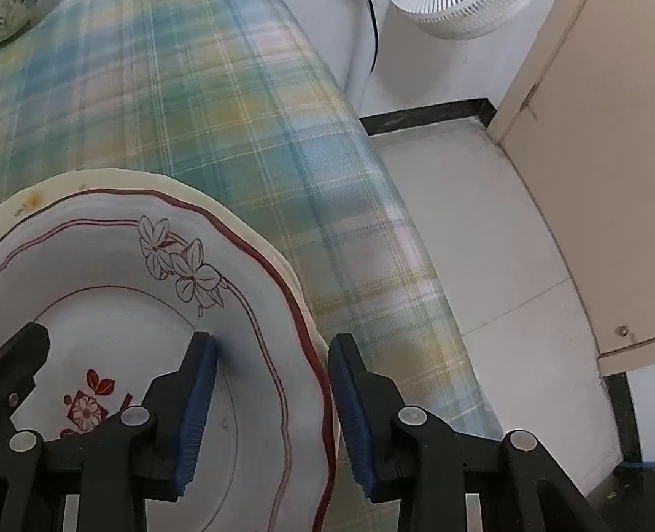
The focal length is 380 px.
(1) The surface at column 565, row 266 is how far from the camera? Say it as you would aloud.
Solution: One hundred two centimetres.
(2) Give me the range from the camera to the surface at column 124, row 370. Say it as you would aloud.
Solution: Twelve centimetres.
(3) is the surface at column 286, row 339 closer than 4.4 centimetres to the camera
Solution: No.
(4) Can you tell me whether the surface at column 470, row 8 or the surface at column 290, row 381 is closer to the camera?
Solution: The surface at column 290, row 381.
